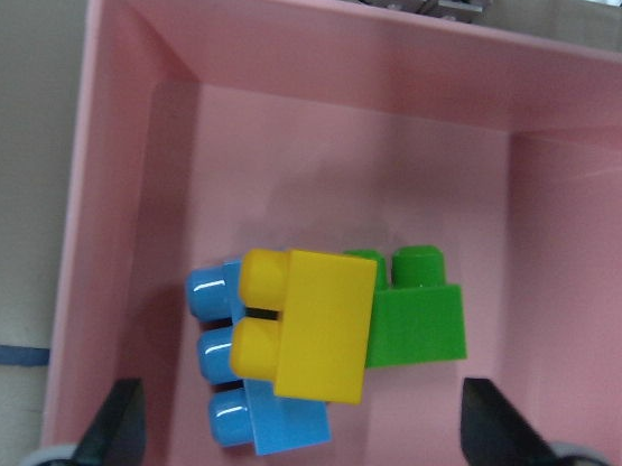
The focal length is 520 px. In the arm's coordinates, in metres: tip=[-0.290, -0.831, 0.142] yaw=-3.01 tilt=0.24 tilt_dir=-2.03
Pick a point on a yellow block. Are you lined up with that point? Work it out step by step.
Yellow block: at (312, 351)
Spot straight below the gripper: (274, 340)
Error right in the image: about 0.017 m
Error up in the image: about -0.004 m
Image right, in the arm's axes = (cos(yaw), sin(yaw)) = (cos(-3.01), sin(-3.01)) = (-0.991, -0.131)
Image up, in the arm's axes = (-sin(yaw), cos(yaw)) = (0.131, -0.991)
Move = error right * image right + error up * image up = 0.017 * (-0.991, -0.131) + (-0.004) * (0.131, -0.991) = (-0.017, 0.002) m
Goal = tip + move = (-0.290, -0.831) + (-0.017, 0.002) = (-0.307, -0.829) m
Length of the move = sqrt((-0.017)^2 + 0.002^2) = 0.017 m
Lined up (within 0.02 m)? 0.017 < 0.02, so yes
